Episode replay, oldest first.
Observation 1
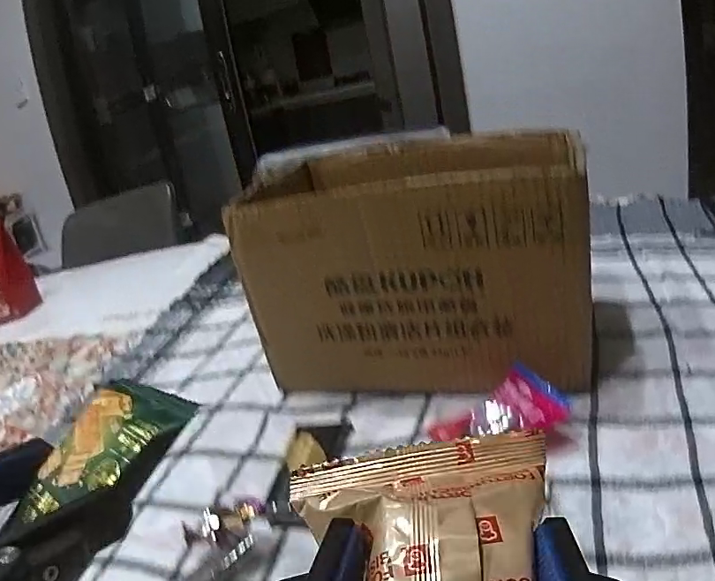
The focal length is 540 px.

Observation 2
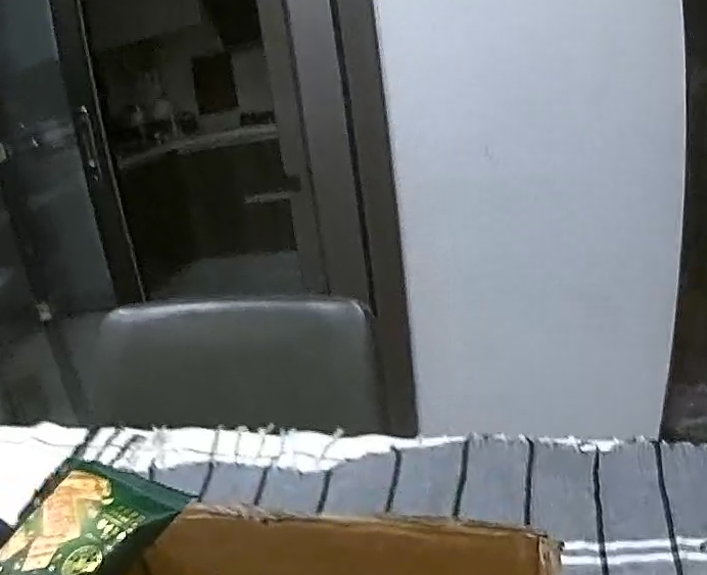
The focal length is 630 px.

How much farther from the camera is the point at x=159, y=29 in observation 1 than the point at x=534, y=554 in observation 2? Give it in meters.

1.438

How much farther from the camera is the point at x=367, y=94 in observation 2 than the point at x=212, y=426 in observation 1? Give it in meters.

0.838

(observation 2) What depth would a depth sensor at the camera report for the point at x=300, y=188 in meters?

1.629

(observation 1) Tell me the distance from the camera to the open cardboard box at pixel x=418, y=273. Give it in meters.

0.330

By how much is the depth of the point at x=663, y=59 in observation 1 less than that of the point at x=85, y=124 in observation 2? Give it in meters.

0.325

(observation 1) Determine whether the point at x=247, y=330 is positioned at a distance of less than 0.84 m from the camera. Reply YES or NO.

YES

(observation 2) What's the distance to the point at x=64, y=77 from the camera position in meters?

1.460

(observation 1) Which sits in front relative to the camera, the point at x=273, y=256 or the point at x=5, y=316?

point at x=273, y=256

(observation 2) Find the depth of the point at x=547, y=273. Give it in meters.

1.298

